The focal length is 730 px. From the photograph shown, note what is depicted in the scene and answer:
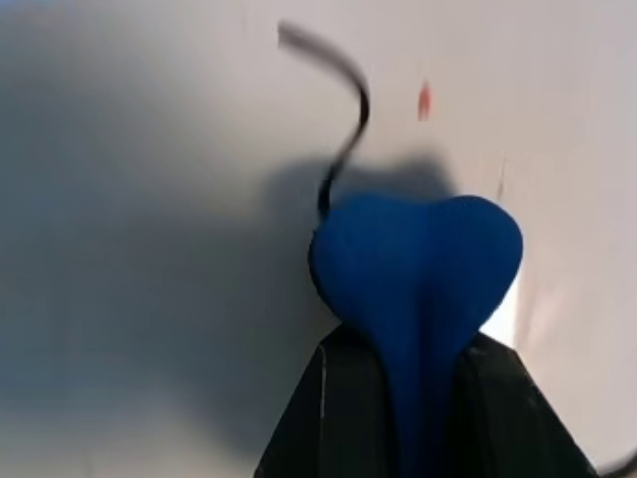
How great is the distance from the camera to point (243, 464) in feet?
0.481

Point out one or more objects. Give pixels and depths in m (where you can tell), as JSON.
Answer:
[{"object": "blue eraser", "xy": [416, 271], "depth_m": 0.117}, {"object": "whiteboard", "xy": [140, 298]}]

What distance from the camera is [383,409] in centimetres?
9.7

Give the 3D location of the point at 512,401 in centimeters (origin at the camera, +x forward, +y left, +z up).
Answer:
(9.6, -2.6, -2.2)

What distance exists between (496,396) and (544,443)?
1.0 cm

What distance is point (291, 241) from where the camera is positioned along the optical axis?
140 mm

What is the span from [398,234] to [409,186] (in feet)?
0.089

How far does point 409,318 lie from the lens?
114 millimetres

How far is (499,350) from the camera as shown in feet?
0.364

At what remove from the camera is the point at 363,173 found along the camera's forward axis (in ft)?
0.459

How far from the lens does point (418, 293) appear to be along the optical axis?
11.6 cm

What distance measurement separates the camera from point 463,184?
0.146 meters

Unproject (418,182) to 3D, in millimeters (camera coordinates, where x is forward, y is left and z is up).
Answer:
(143, -20, 11)
